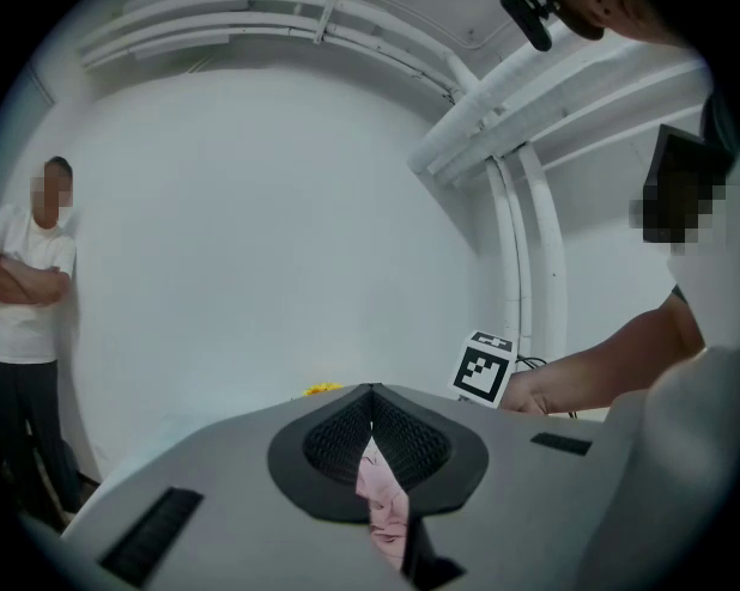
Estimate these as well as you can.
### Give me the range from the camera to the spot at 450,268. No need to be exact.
34 inches, roughly.

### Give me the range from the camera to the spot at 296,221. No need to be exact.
23 inches, roughly.

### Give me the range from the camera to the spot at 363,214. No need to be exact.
27 inches, roughly.

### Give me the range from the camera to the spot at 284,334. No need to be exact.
22 inches, roughly.

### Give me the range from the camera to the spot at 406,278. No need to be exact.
29 inches, roughly.

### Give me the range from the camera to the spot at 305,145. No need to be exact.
23 inches, roughly.

